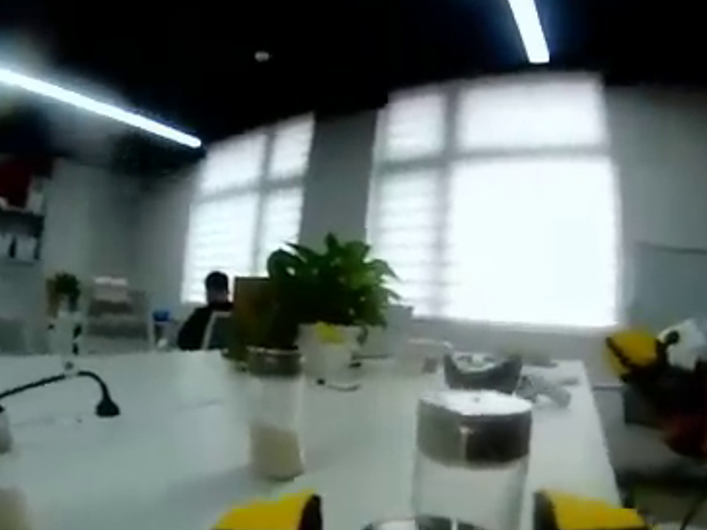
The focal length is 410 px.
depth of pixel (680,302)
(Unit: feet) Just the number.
5.4

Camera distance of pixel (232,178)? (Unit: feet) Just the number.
13.2

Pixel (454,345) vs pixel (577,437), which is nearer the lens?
pixel (577,437)

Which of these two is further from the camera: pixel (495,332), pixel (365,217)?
pixel (365,217)

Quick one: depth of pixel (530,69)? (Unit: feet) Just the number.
8.3

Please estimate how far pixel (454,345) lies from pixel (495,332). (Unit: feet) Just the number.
0.9

